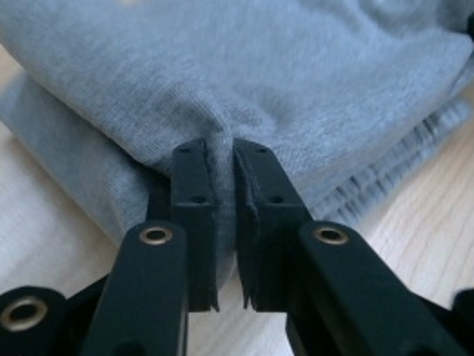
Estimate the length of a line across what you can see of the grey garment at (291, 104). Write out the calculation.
True span ≈ 19.7 cm
Edge pixels: (9, 124), (454, 94)
Span in pixels = √((454 − 9)² + (124 − 94)²) = 446 px
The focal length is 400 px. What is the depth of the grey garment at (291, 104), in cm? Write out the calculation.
Depth = focal length × true span / span in pixels = 400 × 19.7 / 446 = 17.7 cm
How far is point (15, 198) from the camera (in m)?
0.158
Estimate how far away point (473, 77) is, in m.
0.190
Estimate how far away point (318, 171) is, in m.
0.132
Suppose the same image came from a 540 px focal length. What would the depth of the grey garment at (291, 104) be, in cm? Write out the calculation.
Depth = focal length × true span / span in pixels = 540 × 19.7 / 446 = 23.9 cm
